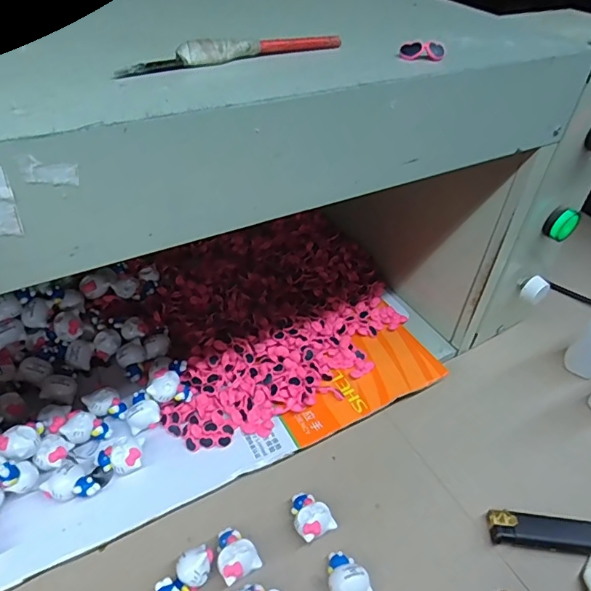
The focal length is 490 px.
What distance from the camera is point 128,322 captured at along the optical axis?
1.419ft

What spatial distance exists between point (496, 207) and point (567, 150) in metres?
0.060

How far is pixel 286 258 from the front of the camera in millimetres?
529

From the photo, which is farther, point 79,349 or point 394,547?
point 79,349

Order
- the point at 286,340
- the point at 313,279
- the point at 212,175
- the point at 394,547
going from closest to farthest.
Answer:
the point at 212,175 → the point at 394,547 → the point at 286,340 → the point at 313,279

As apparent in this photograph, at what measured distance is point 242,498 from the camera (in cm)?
35.7

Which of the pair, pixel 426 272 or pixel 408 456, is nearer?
pixel 408 456

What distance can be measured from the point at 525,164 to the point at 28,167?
0.310m

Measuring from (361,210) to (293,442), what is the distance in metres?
0.247

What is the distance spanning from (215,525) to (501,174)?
0.323 meters

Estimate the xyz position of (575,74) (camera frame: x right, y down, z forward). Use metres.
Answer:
(0.168, -0.132, 0.294)

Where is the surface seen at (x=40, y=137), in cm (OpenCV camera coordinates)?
(-8.7, -5.3, 16.6)

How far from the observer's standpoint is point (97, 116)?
18.0 cm

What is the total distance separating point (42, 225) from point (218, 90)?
91mm

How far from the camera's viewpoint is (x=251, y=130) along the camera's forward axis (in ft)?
0.683

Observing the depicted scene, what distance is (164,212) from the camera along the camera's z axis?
21.0 centimetres

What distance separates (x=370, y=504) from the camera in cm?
36.8

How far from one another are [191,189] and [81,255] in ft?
0.173

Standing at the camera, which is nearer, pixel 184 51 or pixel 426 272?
pixel 184 51

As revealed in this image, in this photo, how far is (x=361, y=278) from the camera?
1.706ft

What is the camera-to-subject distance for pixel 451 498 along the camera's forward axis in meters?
0.377

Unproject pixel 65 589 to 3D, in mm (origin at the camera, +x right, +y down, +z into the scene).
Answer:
(-146, 186, 310)

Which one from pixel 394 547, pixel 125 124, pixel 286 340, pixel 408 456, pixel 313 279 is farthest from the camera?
pixel 313 279
